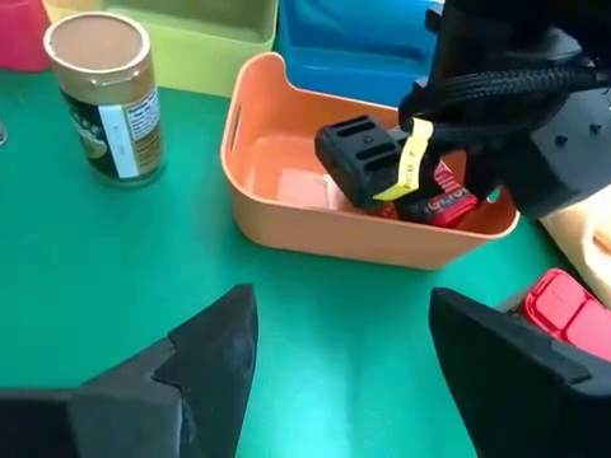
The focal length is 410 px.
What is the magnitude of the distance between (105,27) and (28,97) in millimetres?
152

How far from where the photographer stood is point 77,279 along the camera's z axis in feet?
0.919

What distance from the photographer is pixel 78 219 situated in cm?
30.3

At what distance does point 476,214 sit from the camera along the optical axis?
12.00 inches

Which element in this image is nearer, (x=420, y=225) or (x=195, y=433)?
(x=195, y=433)

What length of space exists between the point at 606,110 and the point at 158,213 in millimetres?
289

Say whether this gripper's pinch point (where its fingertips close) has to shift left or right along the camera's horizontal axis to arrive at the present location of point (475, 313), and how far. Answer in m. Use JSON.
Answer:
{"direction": "right", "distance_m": 0.023}

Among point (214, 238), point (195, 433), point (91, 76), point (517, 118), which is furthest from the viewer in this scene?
point (214, 238)

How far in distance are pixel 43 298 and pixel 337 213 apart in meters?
0.201

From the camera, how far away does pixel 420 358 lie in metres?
0.296

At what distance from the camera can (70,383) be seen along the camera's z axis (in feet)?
0.807

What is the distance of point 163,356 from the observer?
6.6 cm

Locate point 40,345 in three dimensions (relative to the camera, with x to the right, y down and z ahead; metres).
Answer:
(-0.165, 0.073, 0.254)

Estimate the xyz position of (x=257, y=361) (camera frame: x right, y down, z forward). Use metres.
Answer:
(-0.032, 0.089, 0.273)

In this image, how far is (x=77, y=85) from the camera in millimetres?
240

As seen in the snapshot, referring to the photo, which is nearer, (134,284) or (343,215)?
(343,215)

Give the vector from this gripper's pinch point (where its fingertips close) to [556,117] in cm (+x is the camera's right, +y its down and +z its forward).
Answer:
(10.2, -7.0, 7.5)

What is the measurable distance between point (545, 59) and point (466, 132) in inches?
1.71

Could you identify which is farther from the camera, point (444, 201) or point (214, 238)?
point (214, 238)

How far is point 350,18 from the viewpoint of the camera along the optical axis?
434 mm

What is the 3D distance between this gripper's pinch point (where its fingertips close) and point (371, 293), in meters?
0.212

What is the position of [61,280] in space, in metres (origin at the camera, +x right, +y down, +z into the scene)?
(-0.165, 0.035, 0.277)

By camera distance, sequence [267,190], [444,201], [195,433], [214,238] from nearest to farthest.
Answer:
[195,433], [444,201], [214,238], [267,190]

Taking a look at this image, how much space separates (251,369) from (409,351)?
8.92 inches

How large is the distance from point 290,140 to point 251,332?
0.298 meters

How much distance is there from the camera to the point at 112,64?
0.813 feet

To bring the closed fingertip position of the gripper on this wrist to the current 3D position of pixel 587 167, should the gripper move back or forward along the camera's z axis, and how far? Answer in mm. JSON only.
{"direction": "forward", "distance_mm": 69}
